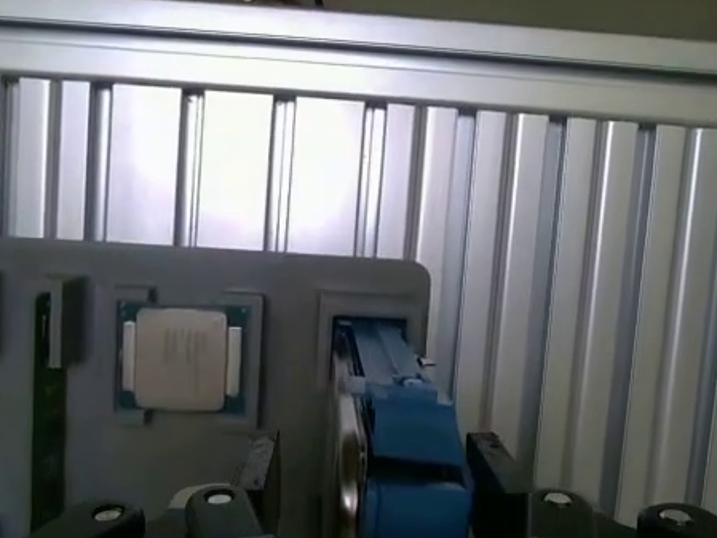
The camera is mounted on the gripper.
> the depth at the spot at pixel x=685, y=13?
Estimated at 110.1 cm.
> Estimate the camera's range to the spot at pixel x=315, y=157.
Around 27.2 cm.
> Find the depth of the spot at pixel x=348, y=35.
26.7 cm from the camera.
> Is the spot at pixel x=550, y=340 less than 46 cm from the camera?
yes
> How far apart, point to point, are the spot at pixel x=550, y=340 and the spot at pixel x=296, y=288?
Roughly 11.6 cm.
